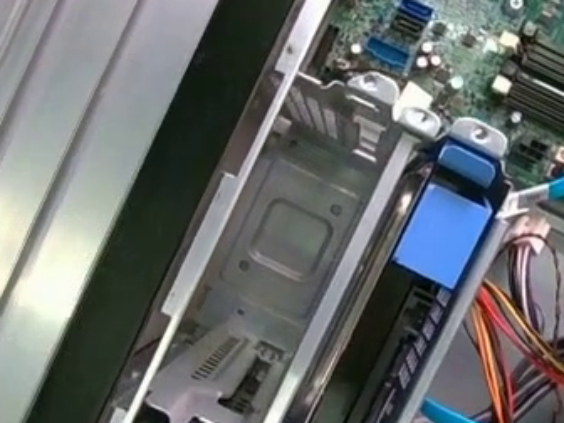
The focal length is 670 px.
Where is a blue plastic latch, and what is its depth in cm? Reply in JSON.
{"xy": [438, 240], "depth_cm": 19.7}
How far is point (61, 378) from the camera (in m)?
0.186
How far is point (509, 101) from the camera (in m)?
0.324
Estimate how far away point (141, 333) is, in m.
0.186
